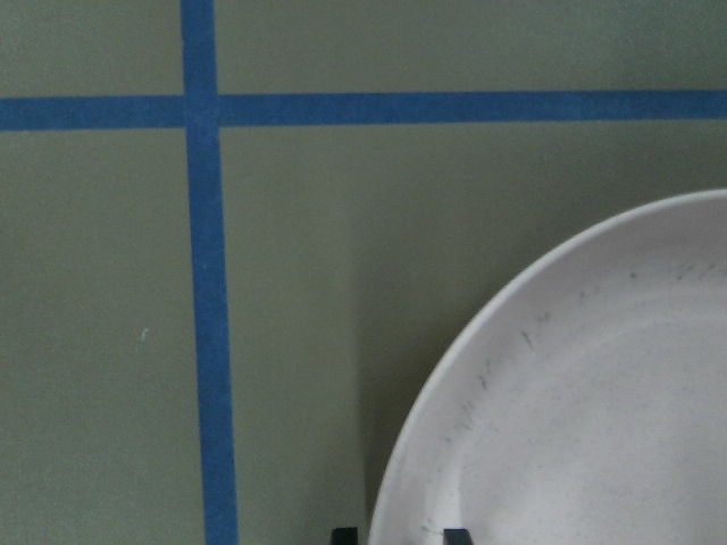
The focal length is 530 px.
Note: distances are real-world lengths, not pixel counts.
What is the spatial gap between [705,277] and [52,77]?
8.23 inches

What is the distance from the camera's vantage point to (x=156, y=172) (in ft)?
0.53

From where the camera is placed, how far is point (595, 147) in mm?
175

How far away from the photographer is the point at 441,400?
6.10 inches

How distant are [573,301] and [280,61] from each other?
117mm

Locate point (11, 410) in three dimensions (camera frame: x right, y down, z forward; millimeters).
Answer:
(-106, 41, 158)

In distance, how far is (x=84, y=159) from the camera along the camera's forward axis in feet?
0.52

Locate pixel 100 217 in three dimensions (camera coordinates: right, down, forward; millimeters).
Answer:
(-80, -18, 159)

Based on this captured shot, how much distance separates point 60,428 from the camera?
159 mm

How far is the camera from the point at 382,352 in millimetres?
169

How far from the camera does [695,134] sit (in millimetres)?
178

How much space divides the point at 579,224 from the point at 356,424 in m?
0.10

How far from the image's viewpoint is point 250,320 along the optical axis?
0.540 feet

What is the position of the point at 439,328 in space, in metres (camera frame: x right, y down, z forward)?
(0.024, 0.017, 0.171)

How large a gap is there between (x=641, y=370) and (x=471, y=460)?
6.2 centimetres

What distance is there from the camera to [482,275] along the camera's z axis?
0.564ft

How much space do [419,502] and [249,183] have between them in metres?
0.11

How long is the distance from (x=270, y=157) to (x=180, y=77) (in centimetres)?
3.6
